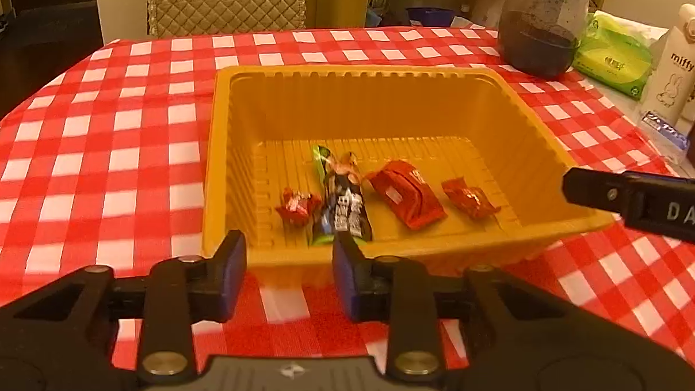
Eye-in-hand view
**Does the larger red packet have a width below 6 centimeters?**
yep

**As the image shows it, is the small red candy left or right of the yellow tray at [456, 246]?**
left

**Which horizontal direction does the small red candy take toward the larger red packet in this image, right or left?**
right

